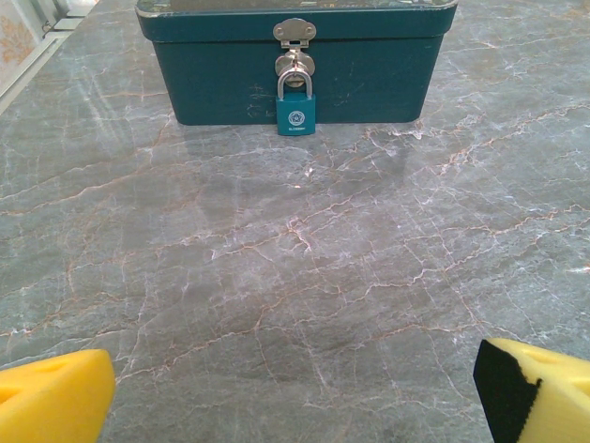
[request] What's the depth of the padlock at [295, 110] in this frame, in mm? Answer in JSON.
[reply] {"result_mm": 228}
[request] What's the depth of the hasp at [295, 34] in this frame, in mm? Answer in JSON.
[reply] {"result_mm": 198}
[request] What's the depth of the spot at pixel [170, 32] in this frame, in mm? Answer in JSON.
[reply] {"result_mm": 198}
[request] What's the depth of the spot at pixel [348, 331] in this frame, in mm? Answer in JSON.
[reply] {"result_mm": 163}
